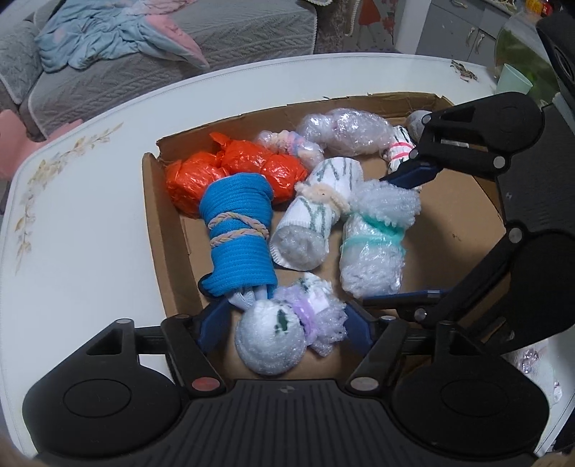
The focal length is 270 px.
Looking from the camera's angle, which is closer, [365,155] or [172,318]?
[172,318]

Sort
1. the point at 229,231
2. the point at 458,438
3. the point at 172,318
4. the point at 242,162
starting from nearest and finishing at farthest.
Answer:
the point at 458,438 < the point at 172,318 < the point at 229,231 < the point at 242,162

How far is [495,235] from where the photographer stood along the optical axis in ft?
0.702

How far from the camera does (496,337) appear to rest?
0.269ft

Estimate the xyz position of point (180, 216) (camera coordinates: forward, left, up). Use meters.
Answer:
(0.207, 0.088, 0.021)

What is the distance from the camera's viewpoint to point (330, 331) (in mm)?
143

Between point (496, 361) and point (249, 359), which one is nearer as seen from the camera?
point (496, 361)

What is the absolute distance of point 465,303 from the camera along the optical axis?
0.326 ft

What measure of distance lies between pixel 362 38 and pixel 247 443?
164.9 cm

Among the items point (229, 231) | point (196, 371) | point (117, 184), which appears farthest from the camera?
point (117, 184)

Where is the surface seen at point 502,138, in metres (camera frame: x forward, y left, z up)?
(0.098, -0.112, 0.054)

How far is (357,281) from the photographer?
0.512 feet

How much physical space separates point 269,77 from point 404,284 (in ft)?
1.031

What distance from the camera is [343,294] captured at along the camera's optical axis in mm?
181

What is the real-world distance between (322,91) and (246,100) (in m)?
0.100

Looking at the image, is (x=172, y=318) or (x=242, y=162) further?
(x=242, y=162)

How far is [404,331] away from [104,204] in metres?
0.266

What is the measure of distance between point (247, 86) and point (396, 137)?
20.5 centimetres

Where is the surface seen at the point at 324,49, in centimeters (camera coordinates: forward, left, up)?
(96.7, -16.6, 86.3)

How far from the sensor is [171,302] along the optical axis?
0.129 meters

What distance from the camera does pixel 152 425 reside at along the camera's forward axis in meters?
0.039

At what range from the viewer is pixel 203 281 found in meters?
0.156

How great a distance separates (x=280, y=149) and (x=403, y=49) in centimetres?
165.0
